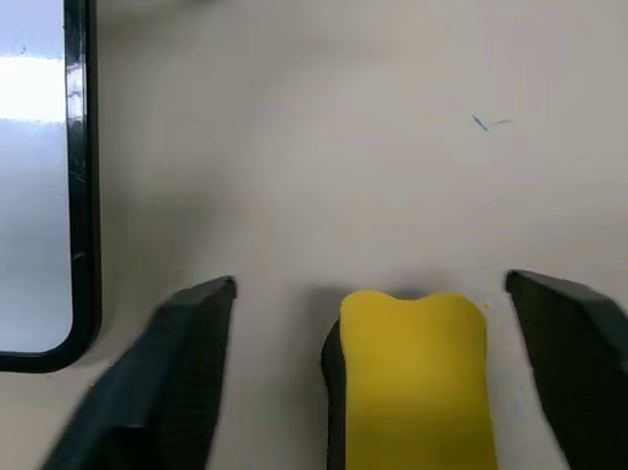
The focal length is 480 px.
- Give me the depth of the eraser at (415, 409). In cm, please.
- I'd estimate 9.9 cm.
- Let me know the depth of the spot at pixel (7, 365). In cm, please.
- Approximately 10.1 cm.
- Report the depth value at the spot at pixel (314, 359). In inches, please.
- Roughly 4.7 in from the viewpoint.
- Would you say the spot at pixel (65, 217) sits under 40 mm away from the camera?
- No
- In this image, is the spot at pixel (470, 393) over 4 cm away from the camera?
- Yes
